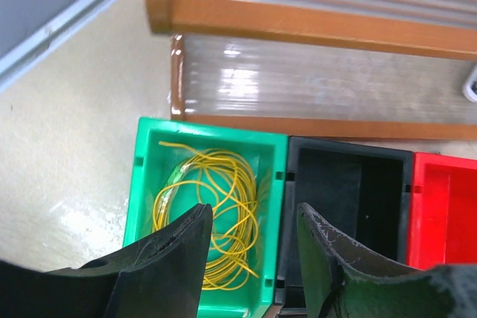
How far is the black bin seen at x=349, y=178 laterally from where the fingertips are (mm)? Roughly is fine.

102 mm to the right

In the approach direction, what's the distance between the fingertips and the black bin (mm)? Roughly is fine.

127 mm

